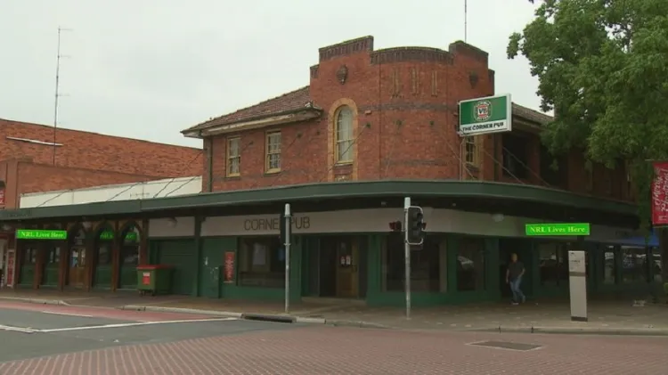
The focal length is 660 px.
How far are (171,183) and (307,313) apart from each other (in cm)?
1334

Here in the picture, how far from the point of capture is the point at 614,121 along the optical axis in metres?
18.7

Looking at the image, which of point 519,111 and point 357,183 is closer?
point 357,183

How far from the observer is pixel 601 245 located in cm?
2956

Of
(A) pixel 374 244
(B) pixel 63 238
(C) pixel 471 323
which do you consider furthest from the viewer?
(B) pixel 63 238

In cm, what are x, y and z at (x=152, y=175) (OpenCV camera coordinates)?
(-1210, -77, 4431)

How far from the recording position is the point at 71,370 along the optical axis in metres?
9.62

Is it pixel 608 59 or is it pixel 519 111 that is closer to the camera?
pixel 608 59

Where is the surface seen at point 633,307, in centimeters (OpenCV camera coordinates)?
(941, 378, 2084)

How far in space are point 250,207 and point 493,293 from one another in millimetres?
9004

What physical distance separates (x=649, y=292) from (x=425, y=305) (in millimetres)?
15250

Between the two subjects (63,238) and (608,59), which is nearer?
(608,59)

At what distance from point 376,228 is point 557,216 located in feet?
27.7

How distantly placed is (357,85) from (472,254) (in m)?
6.91

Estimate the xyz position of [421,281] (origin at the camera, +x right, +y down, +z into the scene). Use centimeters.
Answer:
(277, 298, 2097)

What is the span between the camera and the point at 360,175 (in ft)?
71.4

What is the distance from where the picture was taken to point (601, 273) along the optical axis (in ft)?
97.2

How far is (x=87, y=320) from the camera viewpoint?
1736cm

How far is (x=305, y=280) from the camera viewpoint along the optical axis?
74.7 feet

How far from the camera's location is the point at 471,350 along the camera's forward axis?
11969mm

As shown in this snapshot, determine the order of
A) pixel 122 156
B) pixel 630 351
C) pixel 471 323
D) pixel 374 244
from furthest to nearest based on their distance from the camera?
pixel 122 156, pixel 374 244, pixel 471 323, pixel 630 351

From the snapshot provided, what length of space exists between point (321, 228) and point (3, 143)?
27.9m

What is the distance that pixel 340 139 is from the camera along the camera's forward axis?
74.4 ft
